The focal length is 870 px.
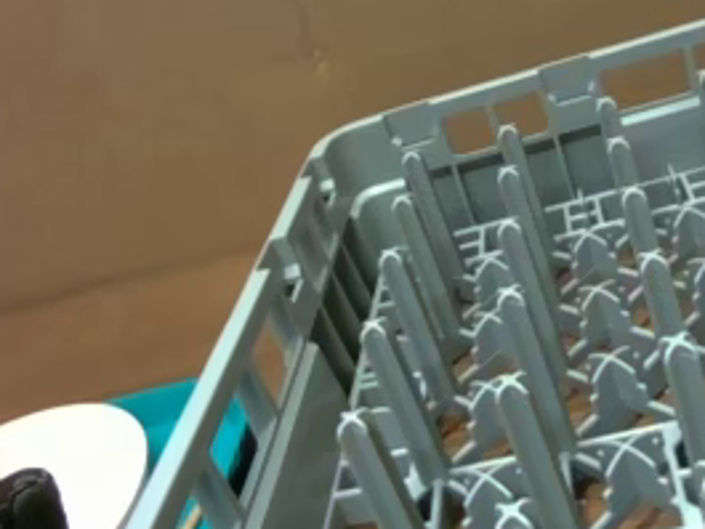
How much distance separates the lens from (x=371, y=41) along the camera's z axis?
22.97 inches

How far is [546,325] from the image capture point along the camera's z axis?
400mm

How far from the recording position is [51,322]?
0.704 meters

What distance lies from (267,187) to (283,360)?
27.3 cm

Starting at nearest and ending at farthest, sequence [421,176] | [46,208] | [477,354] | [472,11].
[477,354]
[421,176]
[472,11]
[46,208]

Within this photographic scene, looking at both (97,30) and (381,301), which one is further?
(97,30)

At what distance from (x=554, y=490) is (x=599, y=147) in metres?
0.258

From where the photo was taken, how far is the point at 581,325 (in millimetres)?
409

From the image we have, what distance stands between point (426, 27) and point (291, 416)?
312mm

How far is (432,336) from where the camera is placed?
402 mm

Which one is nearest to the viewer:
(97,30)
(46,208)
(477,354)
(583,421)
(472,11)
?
(583,421)

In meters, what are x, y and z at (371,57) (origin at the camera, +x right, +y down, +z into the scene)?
(0.014, -0.142, 0.589)

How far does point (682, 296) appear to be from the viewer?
414 mm

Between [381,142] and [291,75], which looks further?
[291,75]

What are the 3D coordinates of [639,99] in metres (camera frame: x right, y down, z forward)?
(0.173, -0.099, 0.495)

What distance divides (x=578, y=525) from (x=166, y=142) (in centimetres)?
45.1

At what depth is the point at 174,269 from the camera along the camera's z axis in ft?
2.294

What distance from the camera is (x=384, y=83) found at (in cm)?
59.7

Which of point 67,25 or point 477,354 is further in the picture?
point 67,25

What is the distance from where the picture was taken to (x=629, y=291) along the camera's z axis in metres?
0.425

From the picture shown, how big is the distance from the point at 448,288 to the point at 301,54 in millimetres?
218

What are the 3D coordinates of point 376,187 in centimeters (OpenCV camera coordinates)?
(1.6, -4.5, 50.8)

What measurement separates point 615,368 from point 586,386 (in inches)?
1.10
